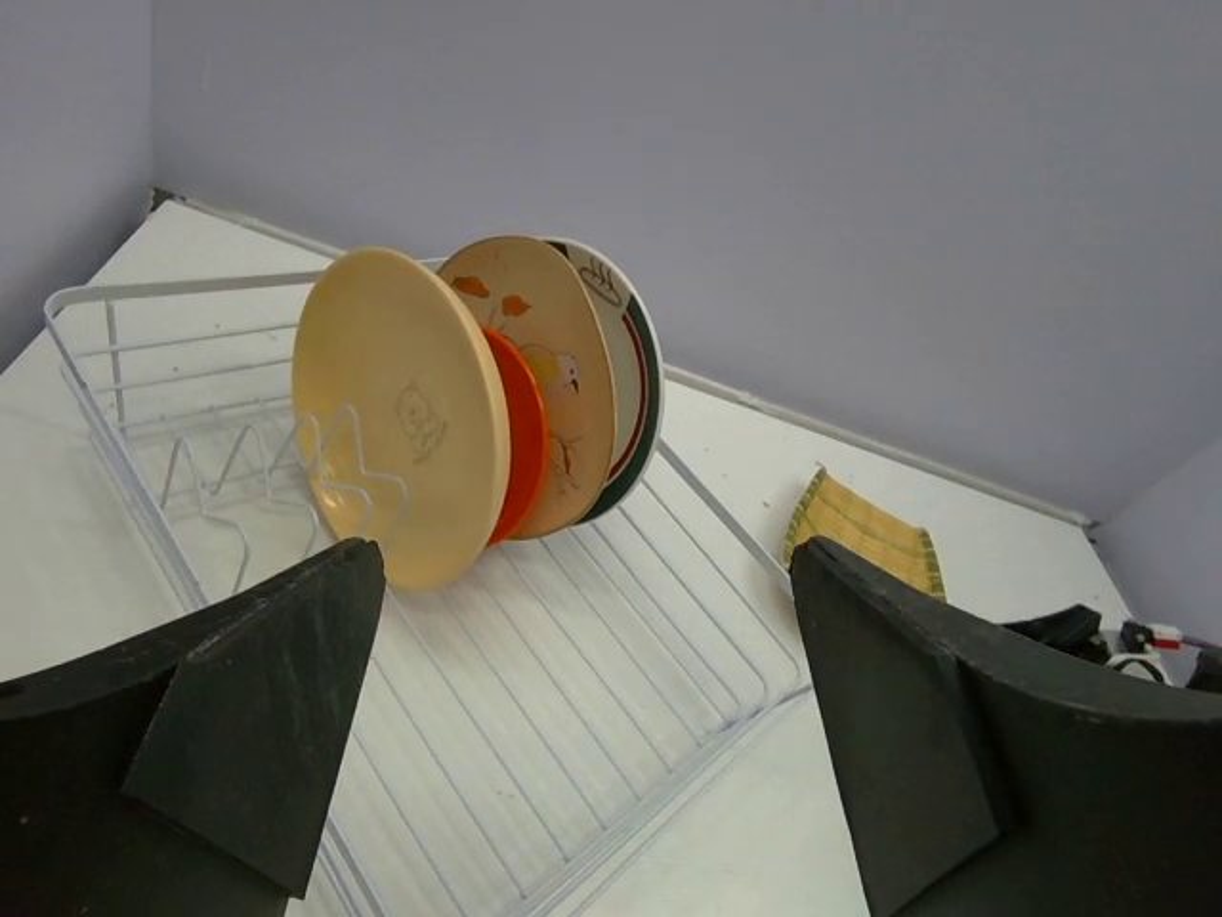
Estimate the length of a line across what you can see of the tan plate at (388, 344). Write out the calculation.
Actual size: about 19.0 cm
Opposite edges: (363, 249), (441, 584)
Size in the image = sqrt((441 - 363)^2 + (584 - 249)^2) = 344 px
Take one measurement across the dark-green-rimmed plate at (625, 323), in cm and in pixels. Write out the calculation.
Actual size: about 15.3 cm
Opposite edges: (599, 252), (628, 493)
Size in the image = sqrt((628 - 599)^2 + (493 - 252)^2) = 243 px
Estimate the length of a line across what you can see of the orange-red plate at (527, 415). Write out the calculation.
Actual size: about 11.2 cm
Opposite edges: (515, 344), (520, 525)
Size in the image = sqrt((520 - 515)^2 + (525 - 344)^2) = 181 px
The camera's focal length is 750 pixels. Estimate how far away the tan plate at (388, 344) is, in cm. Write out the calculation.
Distance = focal length * actual size / size in the image = 750 * 19.0 / 344 = 41.4 cm
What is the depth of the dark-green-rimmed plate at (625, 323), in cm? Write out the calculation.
Distance = focal length * actual size / size in the image = 750 * 15.3 / 243 = 47.2 cm
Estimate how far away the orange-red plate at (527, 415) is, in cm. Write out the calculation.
Distance = focal length * actual size / size in the image = 750 * 11.2 / 181 = 46.4 cm
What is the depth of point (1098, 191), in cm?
67.5
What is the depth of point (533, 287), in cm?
47.5
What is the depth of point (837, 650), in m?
0.124
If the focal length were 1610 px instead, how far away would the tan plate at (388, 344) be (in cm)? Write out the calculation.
Distance = focal length * actual size / size in the image = 1610 * 19.0 / 344 = 88.9 cm
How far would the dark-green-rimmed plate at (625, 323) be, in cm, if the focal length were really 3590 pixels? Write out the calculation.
Distance = focal length * actual size / size in the image = 3590 * 15.3 / 243 = 226.0 cm
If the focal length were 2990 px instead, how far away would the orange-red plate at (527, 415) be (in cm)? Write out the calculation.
Distance = focal length * actual size / size in the image = 2990 * 11.2 / 181 = 185.0 cm
